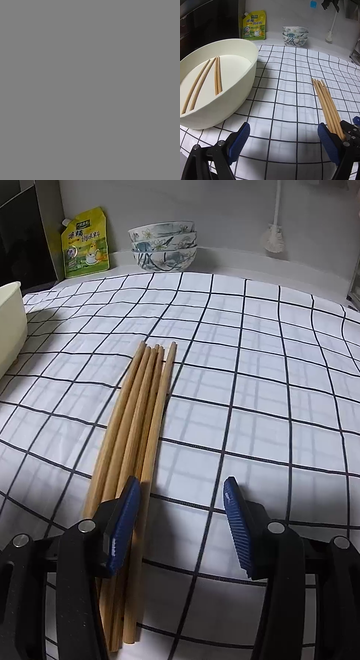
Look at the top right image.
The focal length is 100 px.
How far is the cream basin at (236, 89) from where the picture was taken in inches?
5.5 inches, roughly.
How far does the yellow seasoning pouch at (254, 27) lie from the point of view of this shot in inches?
It's 17.6 inches away.
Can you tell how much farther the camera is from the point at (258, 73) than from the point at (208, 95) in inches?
That's about 3.5 inches.
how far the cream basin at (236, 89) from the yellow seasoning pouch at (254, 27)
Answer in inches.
Best guess: 17.9 inches.
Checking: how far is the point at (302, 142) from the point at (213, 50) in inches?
Straight line: 14.9 inches.
